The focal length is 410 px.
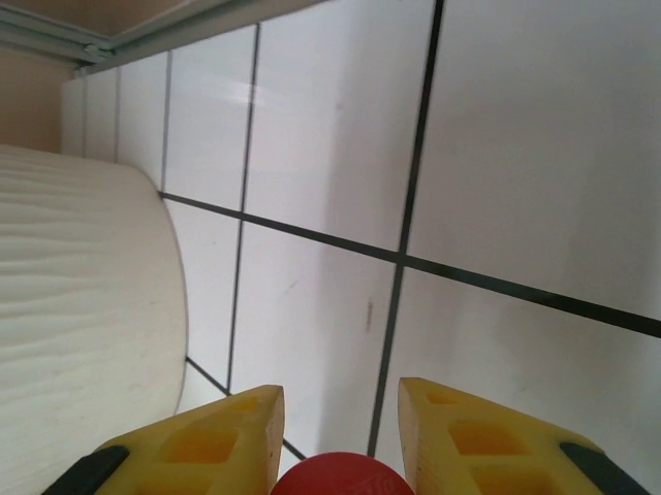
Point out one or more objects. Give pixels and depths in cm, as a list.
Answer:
- red cap [336,476]: 7.5 cm

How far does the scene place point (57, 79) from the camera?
47.5 cm

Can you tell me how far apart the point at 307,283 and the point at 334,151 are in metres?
0.06

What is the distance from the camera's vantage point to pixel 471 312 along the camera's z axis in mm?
122

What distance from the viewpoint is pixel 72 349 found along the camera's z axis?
0.21 metres

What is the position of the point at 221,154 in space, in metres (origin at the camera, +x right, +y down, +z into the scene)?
(-0.059, -0.053, 0.220)

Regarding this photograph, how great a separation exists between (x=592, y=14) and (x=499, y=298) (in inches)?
2.91

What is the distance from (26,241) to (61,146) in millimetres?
340

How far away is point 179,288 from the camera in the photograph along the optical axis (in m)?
0.25

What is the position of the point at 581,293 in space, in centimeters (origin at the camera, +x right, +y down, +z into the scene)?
(6.3, 1.0, 10.1)

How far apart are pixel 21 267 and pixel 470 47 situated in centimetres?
21.6

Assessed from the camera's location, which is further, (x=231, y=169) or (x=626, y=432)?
(x=231, y=169)

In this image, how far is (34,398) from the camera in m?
0.20

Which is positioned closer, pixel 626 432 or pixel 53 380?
pixel 626 432

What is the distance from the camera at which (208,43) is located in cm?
22.7

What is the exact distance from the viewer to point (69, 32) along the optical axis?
1.490ft

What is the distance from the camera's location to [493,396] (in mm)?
118

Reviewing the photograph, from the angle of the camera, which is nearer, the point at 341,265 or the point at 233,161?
the point at 341,265
